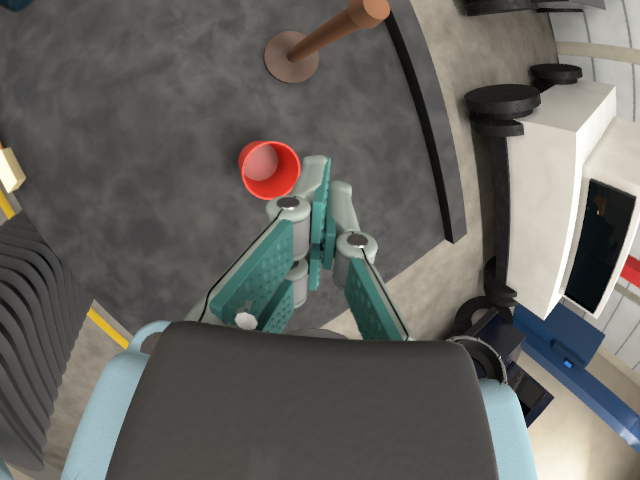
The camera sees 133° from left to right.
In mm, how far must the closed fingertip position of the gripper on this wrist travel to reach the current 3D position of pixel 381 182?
366

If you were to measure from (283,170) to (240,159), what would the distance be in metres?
0.06

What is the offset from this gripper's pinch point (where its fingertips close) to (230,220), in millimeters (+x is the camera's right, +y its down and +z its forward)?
(-136, -15, 264)

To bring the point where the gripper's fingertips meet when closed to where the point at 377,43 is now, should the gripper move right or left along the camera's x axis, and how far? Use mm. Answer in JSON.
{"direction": "right", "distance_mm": 91}

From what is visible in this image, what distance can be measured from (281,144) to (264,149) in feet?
0.26

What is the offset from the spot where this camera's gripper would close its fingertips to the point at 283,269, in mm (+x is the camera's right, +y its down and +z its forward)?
(-14, 23, -46)

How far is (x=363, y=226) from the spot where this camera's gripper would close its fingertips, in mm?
370

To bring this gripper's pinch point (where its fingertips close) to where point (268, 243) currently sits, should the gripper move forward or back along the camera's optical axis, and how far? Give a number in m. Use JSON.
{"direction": "back", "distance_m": 0.058}

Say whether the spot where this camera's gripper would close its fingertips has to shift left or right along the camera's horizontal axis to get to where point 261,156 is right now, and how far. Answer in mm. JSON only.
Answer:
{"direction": "left", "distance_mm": 84}

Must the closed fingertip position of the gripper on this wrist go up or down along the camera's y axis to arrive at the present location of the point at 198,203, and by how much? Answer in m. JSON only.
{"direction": "up", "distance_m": 0.038}

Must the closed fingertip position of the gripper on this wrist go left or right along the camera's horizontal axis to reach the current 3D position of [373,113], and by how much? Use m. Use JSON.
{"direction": "right", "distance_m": 0.085}

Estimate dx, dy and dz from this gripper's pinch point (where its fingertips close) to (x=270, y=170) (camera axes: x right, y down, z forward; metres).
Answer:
(-0.073, -0.085, 0.248)

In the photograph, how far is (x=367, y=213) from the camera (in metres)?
0.49

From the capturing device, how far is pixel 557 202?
1256 millimetres

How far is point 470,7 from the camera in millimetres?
1116

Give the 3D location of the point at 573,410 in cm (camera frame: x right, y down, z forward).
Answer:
(436.4, 293.5, 261.8)

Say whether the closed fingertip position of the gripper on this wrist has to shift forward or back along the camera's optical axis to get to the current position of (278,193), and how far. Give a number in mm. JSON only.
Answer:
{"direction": "forward", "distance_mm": 194}

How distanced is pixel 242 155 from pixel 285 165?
0.195 feet

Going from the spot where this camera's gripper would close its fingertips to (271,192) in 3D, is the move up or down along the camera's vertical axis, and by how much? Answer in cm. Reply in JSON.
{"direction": "up", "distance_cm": 4.4}

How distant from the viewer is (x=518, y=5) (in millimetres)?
880
